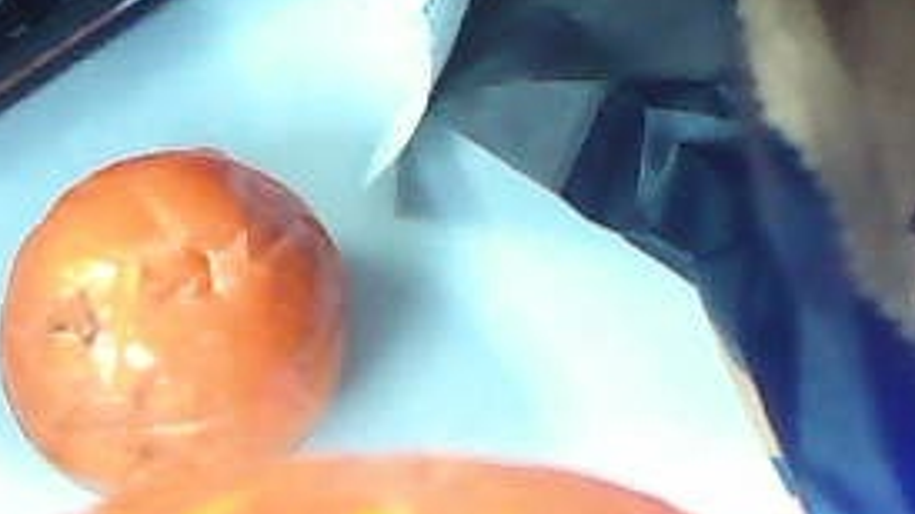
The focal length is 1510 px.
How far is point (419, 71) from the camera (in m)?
0.403
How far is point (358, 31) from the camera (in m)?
0.408
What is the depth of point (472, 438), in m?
0.378
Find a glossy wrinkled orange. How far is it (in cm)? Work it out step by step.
Pixel: (171, 338)
Endpoints: (2, 349), (342, 276)
Apparent size = √((342 - 2)² + (349 - 276)²) = 348 px
Physical size ≈ 7.3 cm
Depth = focal length · physical size / apparent size = 1510 · 7.3 / 348 = 31.7 cm
